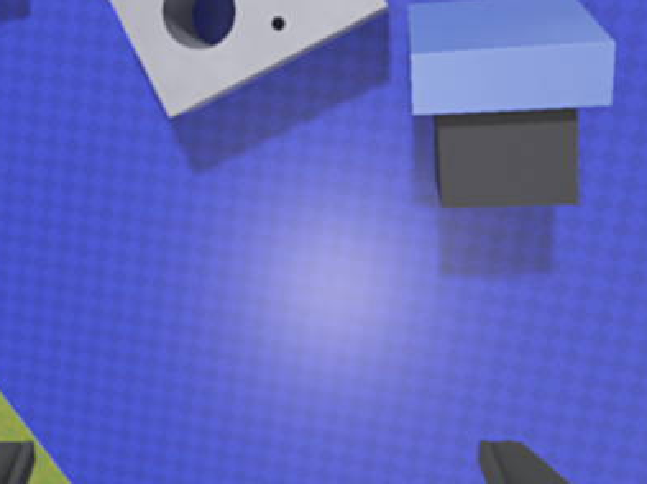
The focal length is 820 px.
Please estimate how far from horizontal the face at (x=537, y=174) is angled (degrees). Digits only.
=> 0
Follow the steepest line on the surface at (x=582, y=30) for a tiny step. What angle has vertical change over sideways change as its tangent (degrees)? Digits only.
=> 74
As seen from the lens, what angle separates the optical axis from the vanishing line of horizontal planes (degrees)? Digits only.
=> 75
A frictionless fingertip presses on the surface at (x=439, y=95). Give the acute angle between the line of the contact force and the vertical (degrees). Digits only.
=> 16
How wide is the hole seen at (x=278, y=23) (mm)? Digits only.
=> 7
